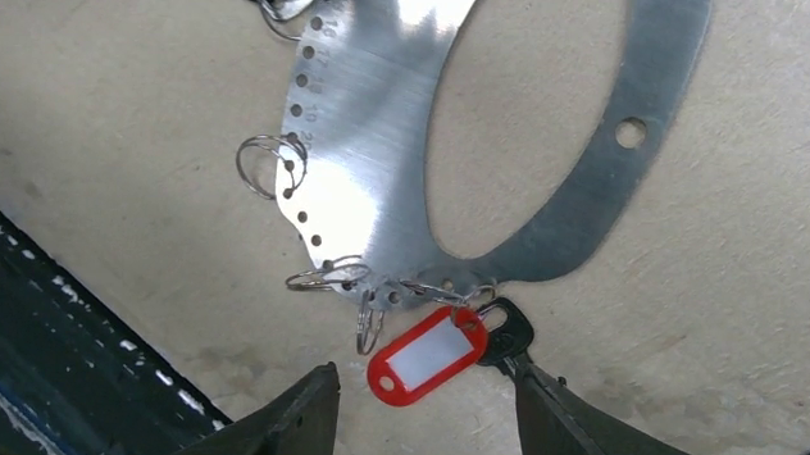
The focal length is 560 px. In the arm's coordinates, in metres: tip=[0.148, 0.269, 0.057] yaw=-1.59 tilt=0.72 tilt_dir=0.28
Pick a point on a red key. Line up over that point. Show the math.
Red key: at (437, 349)
Going straight down, the gripper lands at: (461, 326)
Gap right in the picture ≈ -0.008 m
Gap up in the picture ≈ -0.009 m
Picture right, in the arm's axes = (cos(yaw), sin(yaw)) = (cos(-1.59), sin(-1.59)) = (-0.019, -1.000)
Picture up, in the arm's axes = (-sin(yaw), cos(yaw)) = (1.000, -0.019)
Move = gap right × picture right + gap up × picture up = -0.008 × (-0.019, -1.000) + (-0.009) × (1.000, -0.019) = (-0.009, 0.008) m
New position = tip + move = (0.148, 0.269) + (-0.009, 0.008) = (0.139, 0.277) m
Distance to move = √((-0.009)² + 0.008²) = 0.012 m
Lined up before the move (within 0.02 m)? 0.012 < 0.02, so yes
